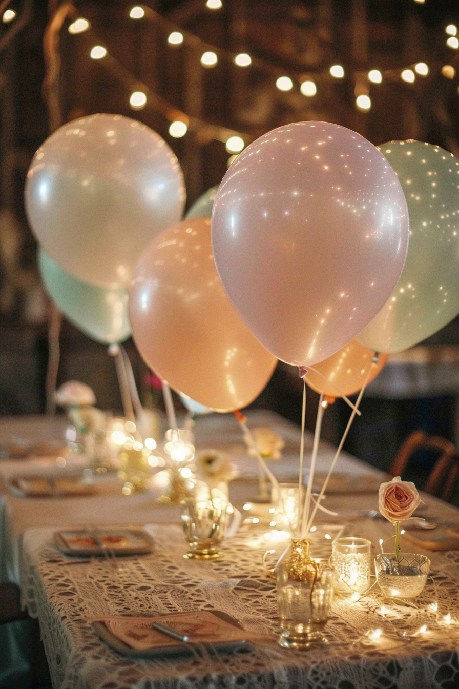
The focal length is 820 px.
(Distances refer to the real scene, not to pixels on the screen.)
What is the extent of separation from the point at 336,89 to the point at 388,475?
4.69 metres

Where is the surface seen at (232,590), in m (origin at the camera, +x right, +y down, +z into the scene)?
(0.01, 0.47, 1.56)

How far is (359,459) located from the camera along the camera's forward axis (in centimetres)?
573

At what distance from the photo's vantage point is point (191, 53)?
640 centimetres

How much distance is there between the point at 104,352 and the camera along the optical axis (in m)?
6.14

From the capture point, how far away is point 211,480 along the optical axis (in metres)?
2.22

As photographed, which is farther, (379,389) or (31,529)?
(379,389)

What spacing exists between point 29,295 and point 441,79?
323 cm

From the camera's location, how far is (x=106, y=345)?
613 centimetres

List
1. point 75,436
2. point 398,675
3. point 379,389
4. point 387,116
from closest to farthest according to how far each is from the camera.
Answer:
point 398,675 → point 75,436 → point 379,389 → point 387,116

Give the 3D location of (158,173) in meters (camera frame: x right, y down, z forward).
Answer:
(-0.21, -0.52, 2.48)

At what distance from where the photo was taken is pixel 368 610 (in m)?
1.45

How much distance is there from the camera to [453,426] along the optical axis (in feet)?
19.1

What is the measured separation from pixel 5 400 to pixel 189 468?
142 inches

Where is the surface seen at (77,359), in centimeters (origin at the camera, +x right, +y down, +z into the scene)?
(-113, 11, 612)

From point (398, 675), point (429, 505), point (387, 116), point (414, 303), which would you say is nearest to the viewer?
point (398, 675)

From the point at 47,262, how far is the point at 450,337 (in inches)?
150

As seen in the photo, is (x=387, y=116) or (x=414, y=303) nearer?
(x=414, y=303)

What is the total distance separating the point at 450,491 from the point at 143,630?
1571 millimetres

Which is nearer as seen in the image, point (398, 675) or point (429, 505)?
point (398, 675)

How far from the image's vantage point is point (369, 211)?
1414mm

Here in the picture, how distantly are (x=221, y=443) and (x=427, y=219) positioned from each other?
1.77m

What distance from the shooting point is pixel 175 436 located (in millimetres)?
2711
